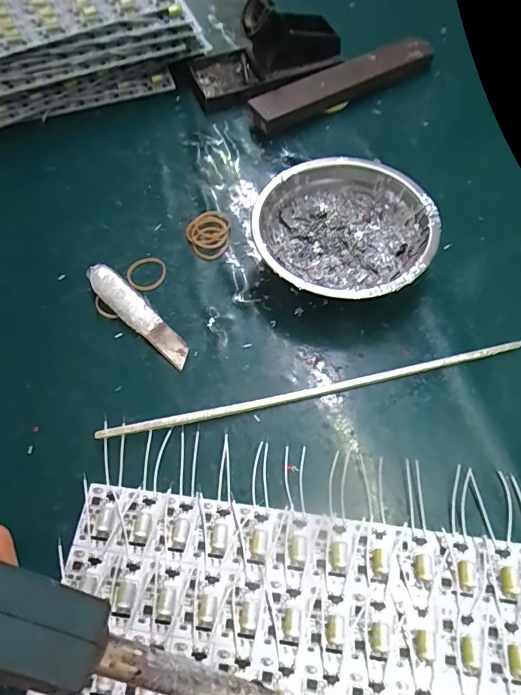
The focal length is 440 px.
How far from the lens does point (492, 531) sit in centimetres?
24.7

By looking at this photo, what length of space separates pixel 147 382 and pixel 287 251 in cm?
14.2

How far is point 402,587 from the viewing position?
23.8 centimetres

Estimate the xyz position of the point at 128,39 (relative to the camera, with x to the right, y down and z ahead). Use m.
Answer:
(-0.114, -0.265, 0.381)

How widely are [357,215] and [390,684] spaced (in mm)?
303

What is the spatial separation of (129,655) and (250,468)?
4.92 inches

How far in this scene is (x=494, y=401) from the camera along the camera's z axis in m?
0.284

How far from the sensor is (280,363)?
0.303 m

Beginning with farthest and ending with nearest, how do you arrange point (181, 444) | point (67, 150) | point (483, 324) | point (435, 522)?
point (67, 150) → point (483, 324) → point (181, 444) → point (435, 522)

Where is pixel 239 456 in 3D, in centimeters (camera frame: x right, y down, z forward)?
(-1.3, 6.7, 27.4)

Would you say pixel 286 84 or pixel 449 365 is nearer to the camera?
pixel 449 365

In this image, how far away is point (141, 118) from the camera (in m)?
0.408

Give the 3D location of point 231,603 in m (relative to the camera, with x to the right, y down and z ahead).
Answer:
(-0.016, 0.137, 0.237)

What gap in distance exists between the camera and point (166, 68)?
0.433m

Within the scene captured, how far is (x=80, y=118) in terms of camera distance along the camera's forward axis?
0.435 meters

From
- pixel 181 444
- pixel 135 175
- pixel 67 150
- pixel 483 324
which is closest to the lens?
pixel 181 444

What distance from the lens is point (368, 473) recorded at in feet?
0.871

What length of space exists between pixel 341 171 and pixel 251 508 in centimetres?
25.0

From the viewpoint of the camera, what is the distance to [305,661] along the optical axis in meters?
0.224

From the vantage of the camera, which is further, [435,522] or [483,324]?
[483,324]

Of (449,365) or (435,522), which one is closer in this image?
(435,522)

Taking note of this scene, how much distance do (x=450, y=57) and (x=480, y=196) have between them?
18.2 cm

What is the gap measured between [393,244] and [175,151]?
0.220m
